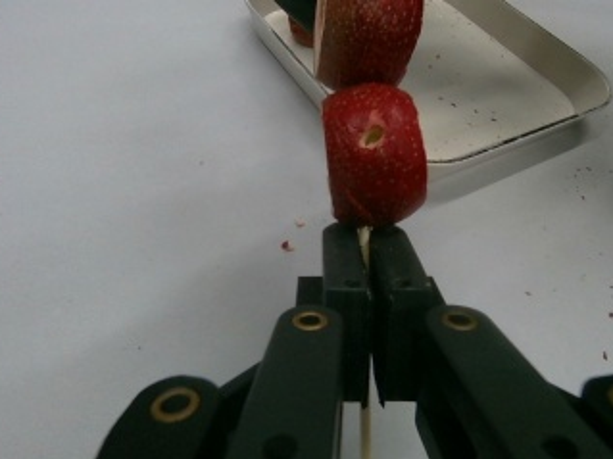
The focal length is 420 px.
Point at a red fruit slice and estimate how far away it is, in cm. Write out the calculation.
Position in the image: (375, 146)
Endpoints: (369, 85), (383, 225)
Apparent size = √((383 − 369)² + (225 − 85)²) = 141 px
Real size ≈ 3.0 cm
Distance = focal length × real size / apparent size = 420 × 3.0 / 141 = 8.9 cm
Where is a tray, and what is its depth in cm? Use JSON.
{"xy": [498, 83], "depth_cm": 21.9}
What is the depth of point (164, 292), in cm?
12.6
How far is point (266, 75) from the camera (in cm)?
19.7
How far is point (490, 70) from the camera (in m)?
0.226
